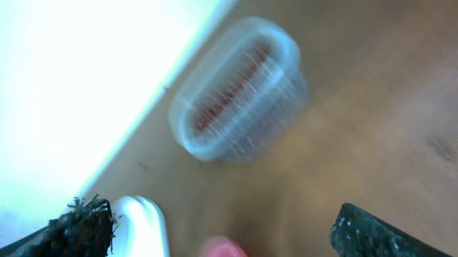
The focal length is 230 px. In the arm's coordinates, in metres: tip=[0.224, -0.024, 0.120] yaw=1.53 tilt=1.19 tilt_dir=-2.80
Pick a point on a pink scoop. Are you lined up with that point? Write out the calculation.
Pink scoop: at (220, 247)
Going straight down, the gripper lands at: (345, 248)
Offset right in the picture ~ -0.109 m
Offset up in the picture ~ 0.008 m
Picture right, in the arm's axes = (cos(yaw), sin(yaw)) = (cos(1.53), sin(1.53)) = (0.041, 0.999)
Picture up, in the arm's axes = (-sin(yaw), cos(yaw)) = (-0.999, 0.041)
Move = offset right * picture right + offset up * picture up = -0.109 * (0.041, 0.999) + 0.008 * (-0.999, 0.041) = (-0.012, -0.109) m
New position = tip + move = (0.224, -0.024) + (-0.012, -0.109) = (0.212, -0.133) m
Distance to move = sqrt((-0.012)**2 + (-0.109)**2) = 0.110 m
Lined up (within 0.02 m)? 0.110 >= 0.02, so no
